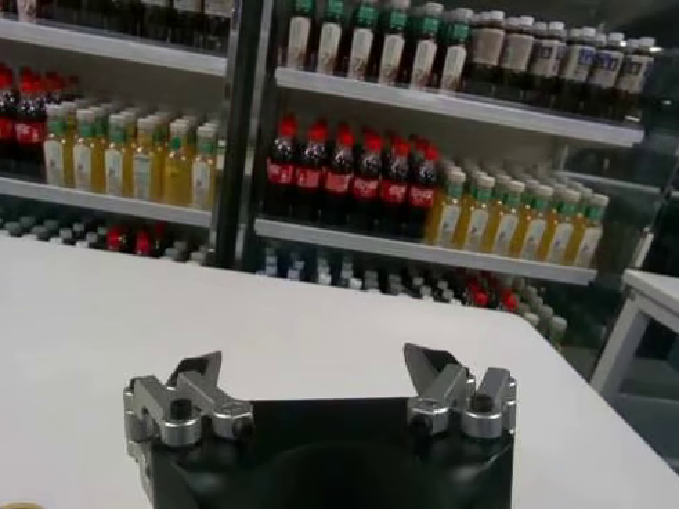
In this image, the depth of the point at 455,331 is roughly 24 in.
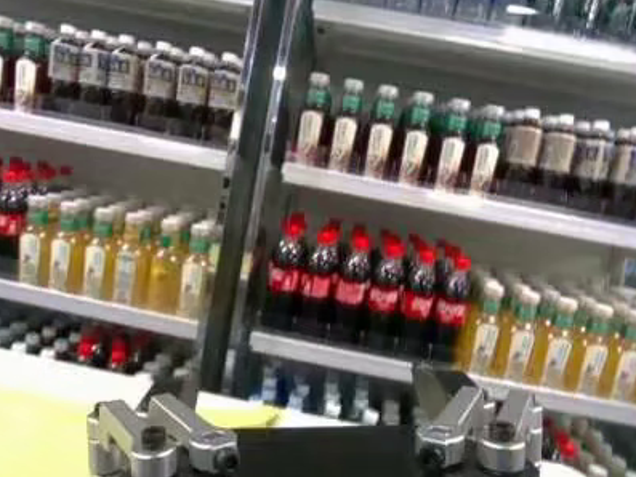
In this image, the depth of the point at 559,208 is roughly 43 in.
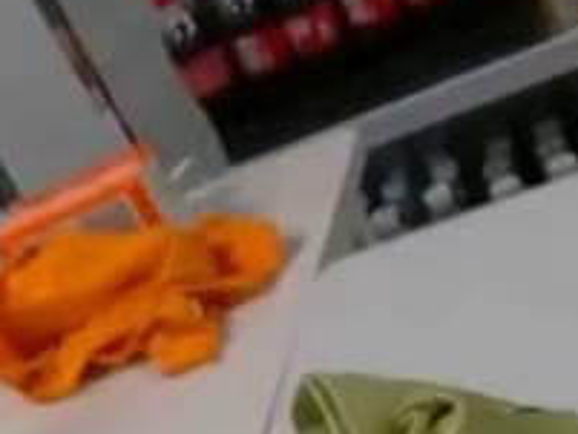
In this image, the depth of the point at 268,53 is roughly 45 in.
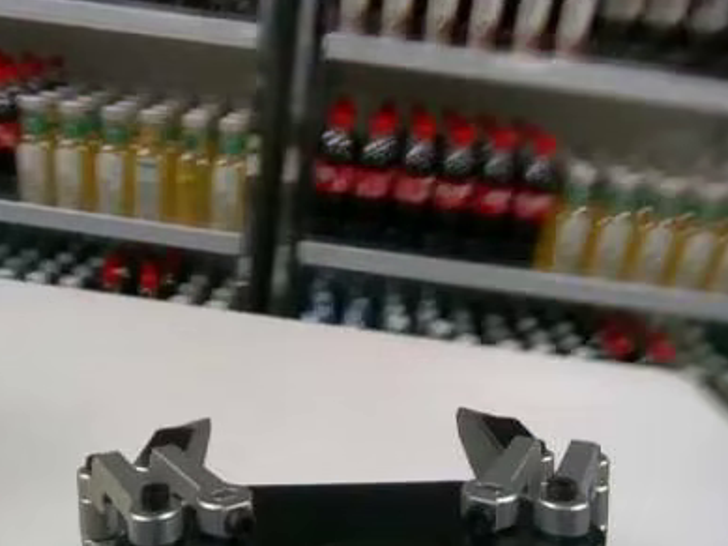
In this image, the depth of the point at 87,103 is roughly 44 in.
